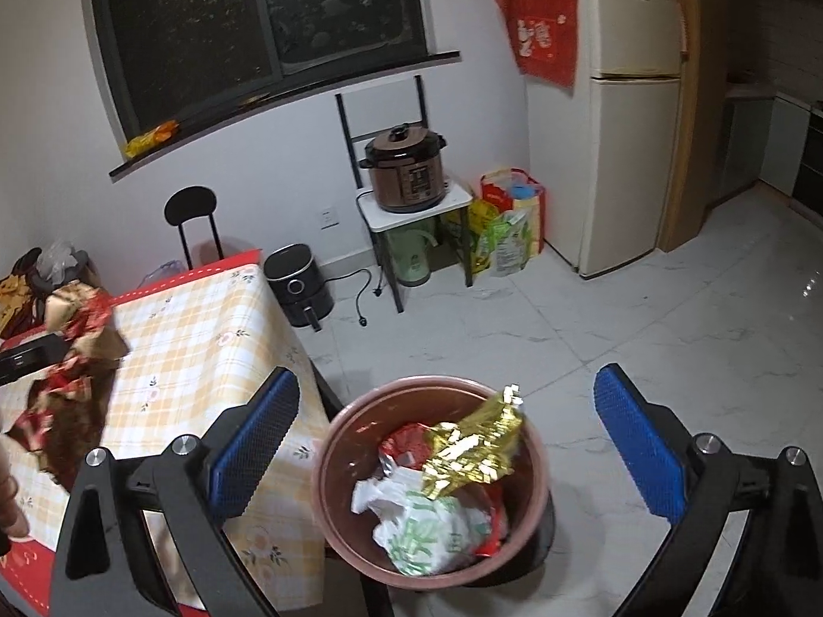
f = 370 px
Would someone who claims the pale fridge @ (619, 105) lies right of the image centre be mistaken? no
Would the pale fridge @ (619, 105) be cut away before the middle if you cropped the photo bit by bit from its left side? no
